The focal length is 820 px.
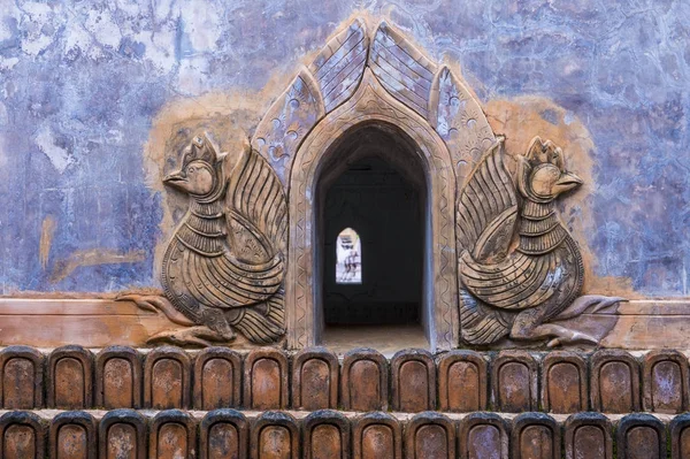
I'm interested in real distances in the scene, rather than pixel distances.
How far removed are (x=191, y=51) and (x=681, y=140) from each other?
365 cm

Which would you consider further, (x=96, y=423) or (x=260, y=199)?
(x=260, y=199)

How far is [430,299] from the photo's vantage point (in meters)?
6.18

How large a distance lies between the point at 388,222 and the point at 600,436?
19.0 feet

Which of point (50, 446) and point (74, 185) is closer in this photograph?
point (50, 446)

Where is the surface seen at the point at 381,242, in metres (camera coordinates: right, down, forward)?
(0.45, 0.16, 10.24)

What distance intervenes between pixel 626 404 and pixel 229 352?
250 centimetres

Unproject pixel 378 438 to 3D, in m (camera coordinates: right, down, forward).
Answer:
(0.20, 1.20, 4.73)

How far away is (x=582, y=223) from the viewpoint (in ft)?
19.5

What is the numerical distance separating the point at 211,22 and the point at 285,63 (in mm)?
642

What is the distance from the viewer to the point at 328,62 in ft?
19.8

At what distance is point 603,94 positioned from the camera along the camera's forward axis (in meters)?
5.98

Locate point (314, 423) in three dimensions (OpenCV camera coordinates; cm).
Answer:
(-18, 113, 477)

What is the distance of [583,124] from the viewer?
235 inches

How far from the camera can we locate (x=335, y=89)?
6.02 meters

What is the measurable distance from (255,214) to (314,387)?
4.74 feet

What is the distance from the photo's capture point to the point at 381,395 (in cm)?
514

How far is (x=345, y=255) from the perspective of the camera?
43.8 ft

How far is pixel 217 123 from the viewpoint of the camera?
604cm

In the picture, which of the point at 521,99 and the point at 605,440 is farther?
the point at 521,99

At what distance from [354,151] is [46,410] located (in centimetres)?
308
